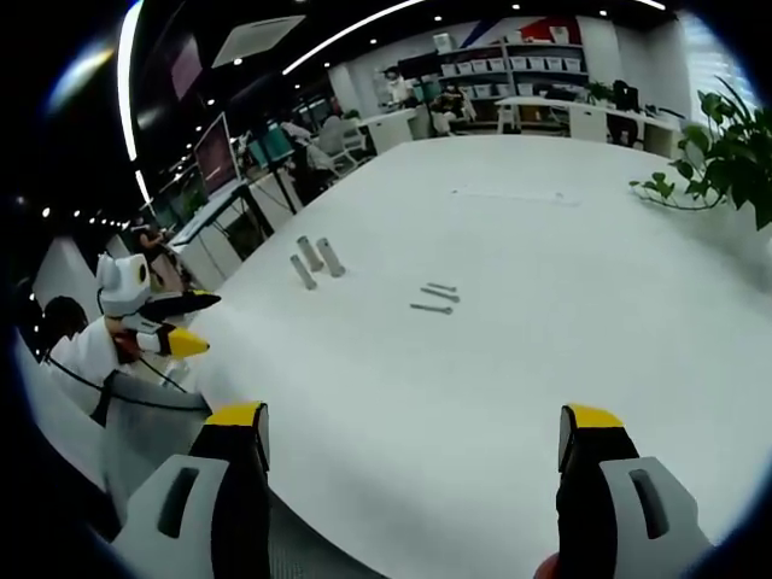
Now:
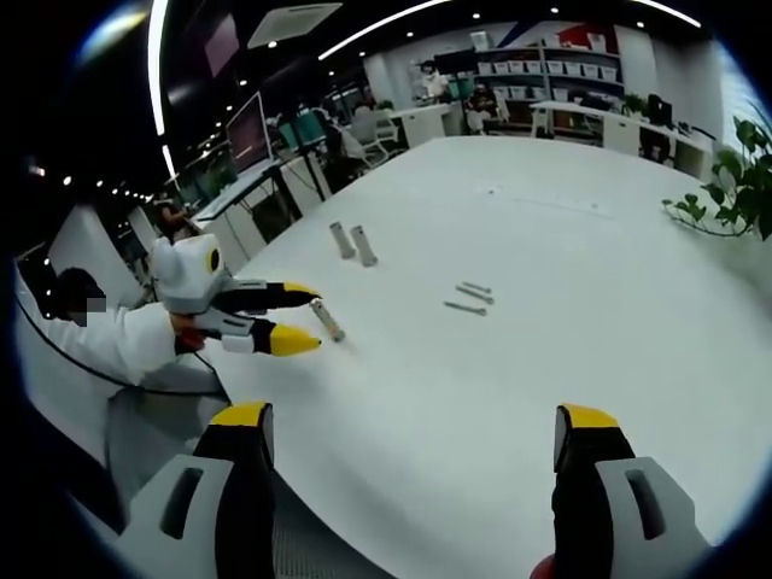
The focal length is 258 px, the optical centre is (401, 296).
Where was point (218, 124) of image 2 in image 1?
[189, 146]
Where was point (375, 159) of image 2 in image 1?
[345, 169]
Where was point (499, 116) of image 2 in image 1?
[466, 116]
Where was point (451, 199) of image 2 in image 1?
[416, 203]
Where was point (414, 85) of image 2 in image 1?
[379, 92]
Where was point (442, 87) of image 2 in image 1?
[407, 92]
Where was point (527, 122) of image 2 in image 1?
[493, 119]
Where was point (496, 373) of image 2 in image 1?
[467, 371]
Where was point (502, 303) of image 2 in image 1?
[469, 301]
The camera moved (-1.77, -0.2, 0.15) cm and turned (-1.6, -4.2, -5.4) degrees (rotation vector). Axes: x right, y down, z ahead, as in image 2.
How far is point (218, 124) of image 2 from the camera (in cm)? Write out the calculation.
Match in image 1: (189, 146)
Lens distortion: too large to triangulate
Estimated depth ≈ 305.5 cm
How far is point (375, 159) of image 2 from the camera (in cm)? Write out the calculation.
Match in image 1: (345, 169)
Lens distortion: too large to triangulate
Estimated depth ≈ 234.0 cm
